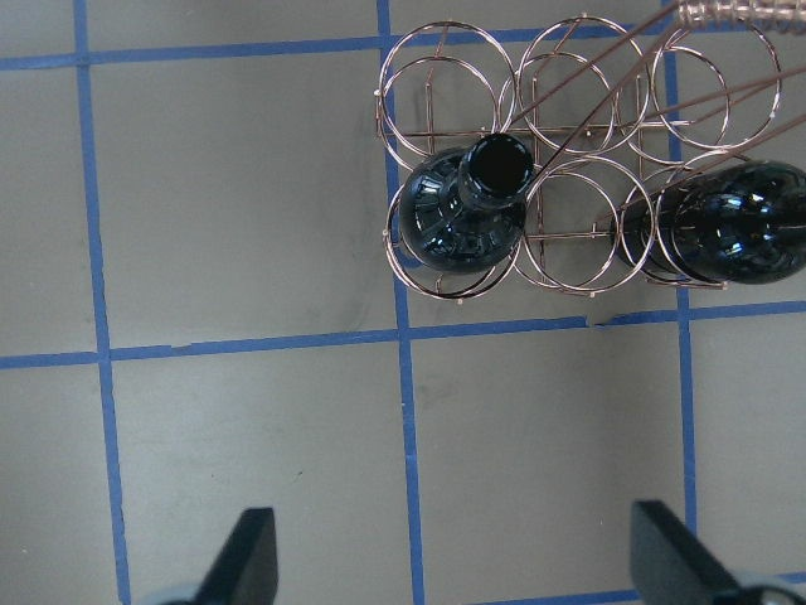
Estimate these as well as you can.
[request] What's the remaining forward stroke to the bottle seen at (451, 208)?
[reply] approximately 14.9 centimeters
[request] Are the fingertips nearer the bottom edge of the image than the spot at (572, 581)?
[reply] no
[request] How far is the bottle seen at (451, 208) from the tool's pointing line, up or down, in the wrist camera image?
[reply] 9.4 centimeters up
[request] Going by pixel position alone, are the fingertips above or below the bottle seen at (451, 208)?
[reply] below
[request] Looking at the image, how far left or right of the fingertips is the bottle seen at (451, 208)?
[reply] 1.1 centimeters to the right
